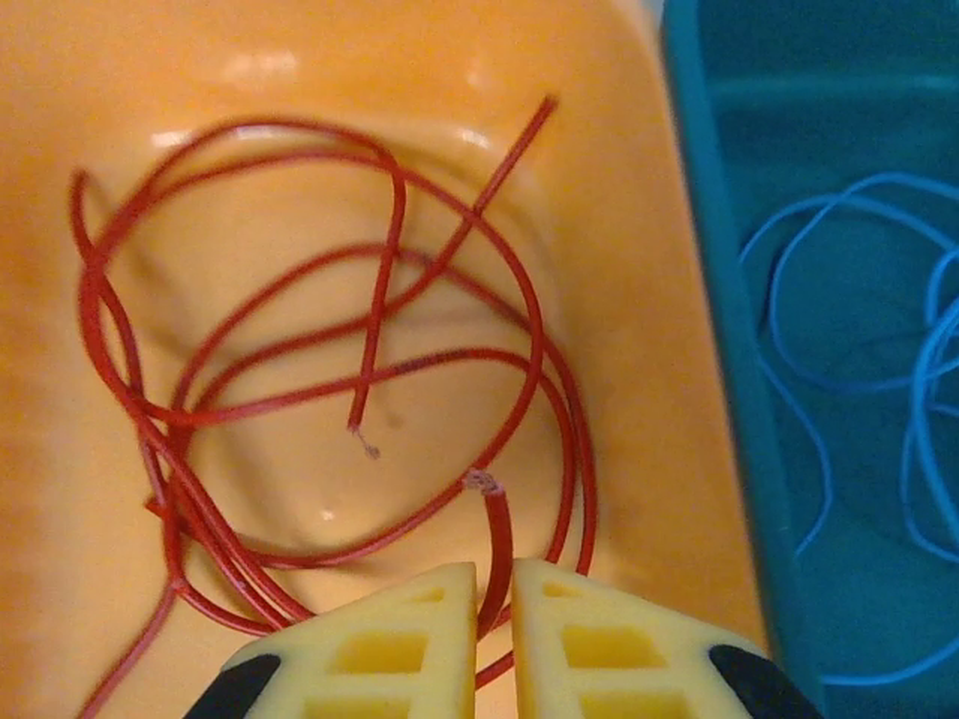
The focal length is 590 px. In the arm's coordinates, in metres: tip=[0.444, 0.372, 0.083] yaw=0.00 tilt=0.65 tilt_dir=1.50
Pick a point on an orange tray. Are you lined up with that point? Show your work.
Orange tray: pixel (111, 81)
Spot straight below the gripper: (480, 549)
Gap right in the picture: about -0.089 m
Gap up in the picture: about 0.114 m
Picture right, in the arm's axes = (cos(yaw), sin(yaw)) = (cos(0.00), sin(0.00)) = (1.000, 0.000)
Picture up, in the arm's axes = (-sin(yaw), cos(yaw)) = (0.000, 1.000)
Move = gap right * picture right + gap up * picture up = -0.089 * (1.000, 0.000) + 0.114 * (0.000, 1.000) = (-0.089, 0.114) m
Goal = tip + move = (0.444, 0.372) + (-0.089, 0.114) = (0.355, 0.486) m
Length of the move = sqrt((-0.089)^2 + 0.114^2) = 0.145 m
Lined up (within 0.02 m)? 0.145 >= 0.02, so no
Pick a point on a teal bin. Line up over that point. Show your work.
Teal bin: pixel (803, 98)
Spot straight below the gripper: (480, 549)
Gap right in the picture: about 0.103 m
Gap up in the picture: about 0.132 m
Picture right, in the arm's axes = (cos(yaw), sin(yaw)) = (cos(0.00), sin(0.00)) = (1.000, 0.000)
Picture up, in the arm's axes = (-sin(yaw), cos(yaw)) = (0.000, 1.000)
Move = gap right * picture right + gap up * picture up = 0.103 * (1.000, 0.000) + 0.132 * (0.000, 1.000) = (0.103, 0.132) m
Goal = tip + move = (0.444, 0.372) + (0.103, 0.132) = (0.547, 0.504) m
Length of the move = sqrt(0.103^2 + 0.132^2) = 0.167 m
Lined up before the move (within 0.02 m)? 0.167 >= 0.02, so no
